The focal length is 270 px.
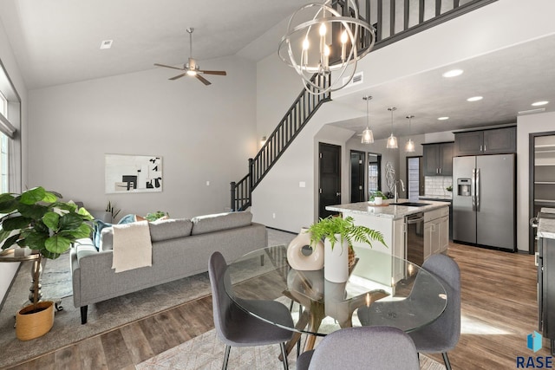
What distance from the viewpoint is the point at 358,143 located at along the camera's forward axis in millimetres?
7578

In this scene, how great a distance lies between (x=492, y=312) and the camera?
2594 mm

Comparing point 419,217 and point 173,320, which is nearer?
point 173,320

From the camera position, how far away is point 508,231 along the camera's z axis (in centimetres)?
466

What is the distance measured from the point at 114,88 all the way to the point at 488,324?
7.36 meters

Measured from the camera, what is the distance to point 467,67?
2.62 m

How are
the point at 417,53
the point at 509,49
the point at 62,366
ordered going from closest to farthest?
the point at 62,366
the point at 509,49
the point at 417,53

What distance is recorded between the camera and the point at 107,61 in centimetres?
486

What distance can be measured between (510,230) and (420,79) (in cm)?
356

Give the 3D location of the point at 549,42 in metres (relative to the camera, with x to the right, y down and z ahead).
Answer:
(2.14, -1.12, 2.12)

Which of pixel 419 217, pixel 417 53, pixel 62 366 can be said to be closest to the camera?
pixel 62 366

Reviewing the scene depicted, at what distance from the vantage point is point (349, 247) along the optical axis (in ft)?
5.38

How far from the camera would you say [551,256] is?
2033mm

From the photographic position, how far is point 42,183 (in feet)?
17.1

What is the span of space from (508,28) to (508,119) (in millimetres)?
3367

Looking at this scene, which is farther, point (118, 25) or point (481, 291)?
point (118, 25)

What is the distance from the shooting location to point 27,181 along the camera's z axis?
15.8ft

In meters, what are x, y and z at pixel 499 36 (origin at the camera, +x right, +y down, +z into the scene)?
(1.86, -1.25, 2.27)

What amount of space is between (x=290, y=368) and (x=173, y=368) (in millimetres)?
785

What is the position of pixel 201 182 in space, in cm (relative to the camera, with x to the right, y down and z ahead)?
(-208, -7, 741)

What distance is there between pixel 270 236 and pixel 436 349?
4.52 m

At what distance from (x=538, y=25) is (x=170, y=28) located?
4.63 m
